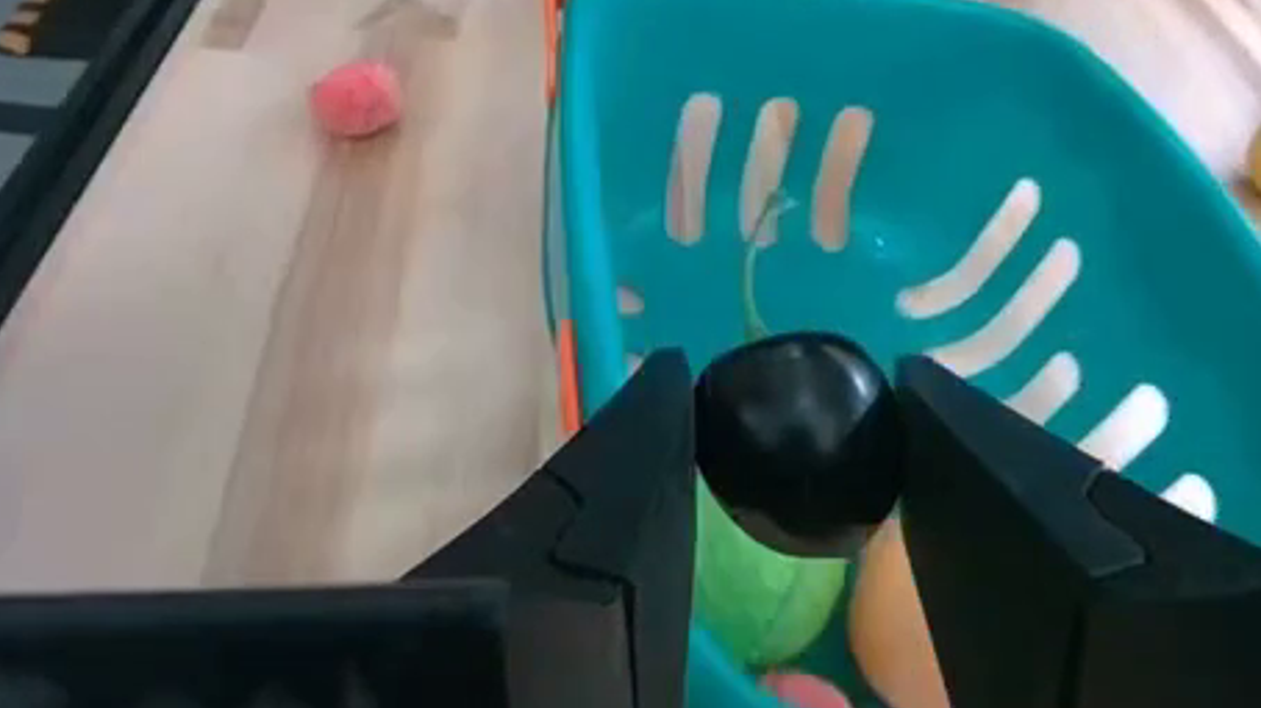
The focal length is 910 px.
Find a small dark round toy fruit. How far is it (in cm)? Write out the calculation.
Position in the image: (798, 420)
Edge pixels: (798, 334), (798, 553)
Apparent size = 553 - 334 = 219 px
Physical size ≈ 2.4 cm
Distance from the camera = focal length · physical size / apparent size = 910 · 2.4 / 219 = 10.0 cm
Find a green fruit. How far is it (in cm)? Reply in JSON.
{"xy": [767, 592], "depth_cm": 18.9}
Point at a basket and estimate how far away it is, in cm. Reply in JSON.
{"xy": [1015, 237], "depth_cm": 28.2}
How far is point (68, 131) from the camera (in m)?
0.285
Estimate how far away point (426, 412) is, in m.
0.246
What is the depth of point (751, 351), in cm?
10.4
